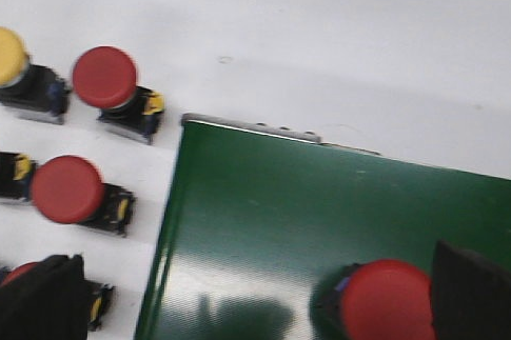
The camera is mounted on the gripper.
the red button at (104, 72) aperture needed = 4 cm
the red button at (104, 72) distance to camera = 29 cm
